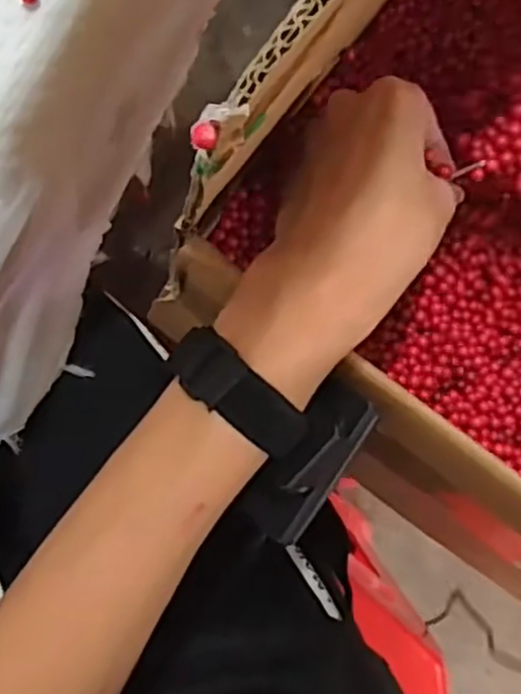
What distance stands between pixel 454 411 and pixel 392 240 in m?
0.189

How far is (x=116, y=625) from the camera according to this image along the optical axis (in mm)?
278

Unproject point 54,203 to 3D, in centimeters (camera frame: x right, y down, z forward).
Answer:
(-11.2, -7.8, 37.9)

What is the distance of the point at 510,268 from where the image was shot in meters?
0.470

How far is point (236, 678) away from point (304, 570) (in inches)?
3.49

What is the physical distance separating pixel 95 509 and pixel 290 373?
0.094m

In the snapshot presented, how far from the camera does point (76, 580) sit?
27.8cm

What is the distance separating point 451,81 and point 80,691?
0.378 meters

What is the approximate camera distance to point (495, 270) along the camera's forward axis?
466 millimetres

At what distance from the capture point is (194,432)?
285mm

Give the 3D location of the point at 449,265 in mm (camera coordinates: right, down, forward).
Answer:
(109, -50, 449)

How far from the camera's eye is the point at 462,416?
0.461 m

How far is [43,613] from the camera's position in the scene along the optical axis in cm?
27.3

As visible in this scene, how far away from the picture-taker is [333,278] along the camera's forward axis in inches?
11.31

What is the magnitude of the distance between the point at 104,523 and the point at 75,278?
0.812ft

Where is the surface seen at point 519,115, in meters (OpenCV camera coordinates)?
(0.132, -0.121, 0.391)

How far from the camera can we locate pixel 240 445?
292mm
